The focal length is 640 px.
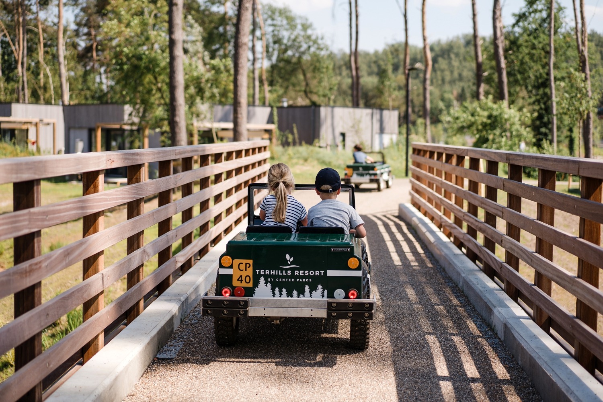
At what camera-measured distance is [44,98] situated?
69.2 m

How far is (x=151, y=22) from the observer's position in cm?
2500

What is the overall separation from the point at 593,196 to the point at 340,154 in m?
29.5

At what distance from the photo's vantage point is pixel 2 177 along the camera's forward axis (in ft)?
9.59

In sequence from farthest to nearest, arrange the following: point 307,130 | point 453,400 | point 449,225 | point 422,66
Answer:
point 307,130 > point 422,66 > point 449,225 > point 453,400

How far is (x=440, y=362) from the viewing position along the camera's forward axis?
15.6 feet

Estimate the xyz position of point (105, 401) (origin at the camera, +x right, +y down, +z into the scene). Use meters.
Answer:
(-1.12, 1.14, 3.66)

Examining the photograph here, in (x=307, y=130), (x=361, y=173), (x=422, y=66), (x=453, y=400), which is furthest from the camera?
(x=307, y=130)

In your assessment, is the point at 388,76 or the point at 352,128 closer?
the point at 352,128

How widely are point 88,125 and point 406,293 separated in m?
37.2

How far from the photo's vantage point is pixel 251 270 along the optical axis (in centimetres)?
474

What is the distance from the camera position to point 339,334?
5.47 m

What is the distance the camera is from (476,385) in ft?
14.1

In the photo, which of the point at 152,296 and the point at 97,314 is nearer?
the point at 97,314

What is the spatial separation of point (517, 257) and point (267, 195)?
7.43 ft

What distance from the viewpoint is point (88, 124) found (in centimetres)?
4056

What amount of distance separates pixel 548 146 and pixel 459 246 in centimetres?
2846

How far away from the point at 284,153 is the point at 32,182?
92.0ft

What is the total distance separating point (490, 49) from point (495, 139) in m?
27.8

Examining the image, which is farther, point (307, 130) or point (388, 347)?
point (307, 130)

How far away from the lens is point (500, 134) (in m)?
27.1

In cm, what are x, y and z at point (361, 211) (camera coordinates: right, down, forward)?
(140, 24, 1506)

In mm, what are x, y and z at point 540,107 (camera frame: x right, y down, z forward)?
(16577, -6444, 44344)
